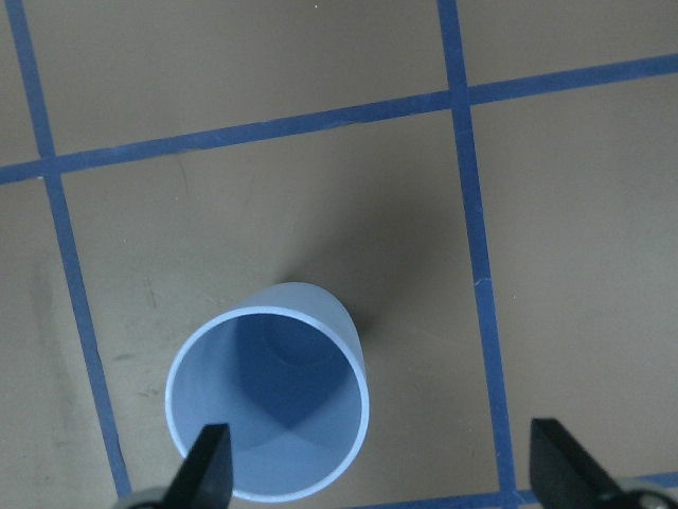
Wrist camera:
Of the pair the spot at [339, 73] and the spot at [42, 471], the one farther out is the spot at [42, 471].
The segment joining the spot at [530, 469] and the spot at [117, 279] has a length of 242 millimeters.
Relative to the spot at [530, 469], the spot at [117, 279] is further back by 141 millimeters.
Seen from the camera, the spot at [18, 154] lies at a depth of 281 millimeters.
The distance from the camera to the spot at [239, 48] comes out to 266 millimeters.
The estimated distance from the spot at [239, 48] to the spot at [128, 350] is 187 millimeters.
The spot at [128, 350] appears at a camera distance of 295 millimeters.
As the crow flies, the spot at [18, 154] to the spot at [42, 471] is 198 millimeters.
